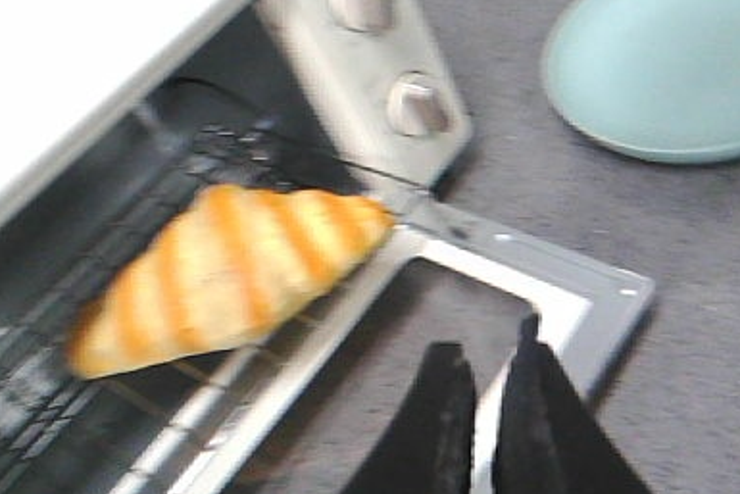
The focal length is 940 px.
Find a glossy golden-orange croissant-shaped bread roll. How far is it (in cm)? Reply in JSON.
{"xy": [237, 266], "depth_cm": 41.2}
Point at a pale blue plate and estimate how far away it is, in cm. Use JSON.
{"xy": [714, 50], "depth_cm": 59.0}
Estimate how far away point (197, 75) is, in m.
0.552
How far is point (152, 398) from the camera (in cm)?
48.3
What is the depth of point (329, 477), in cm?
45.8
